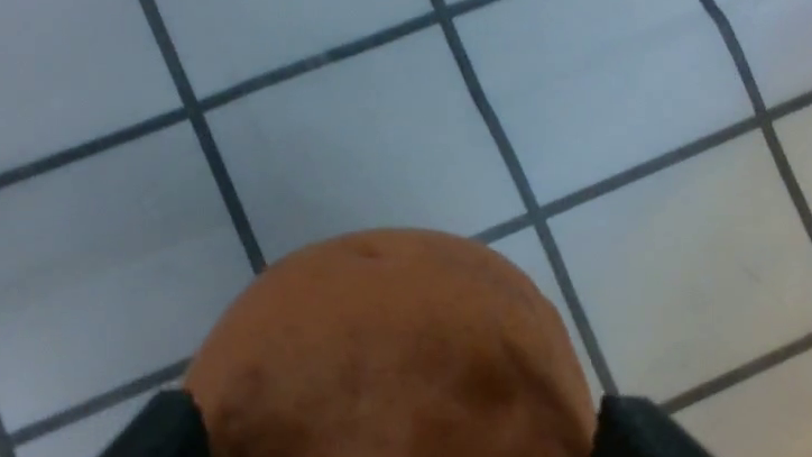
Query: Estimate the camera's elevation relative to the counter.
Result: 17.0 cm
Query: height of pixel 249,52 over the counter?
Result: 0.0 cm
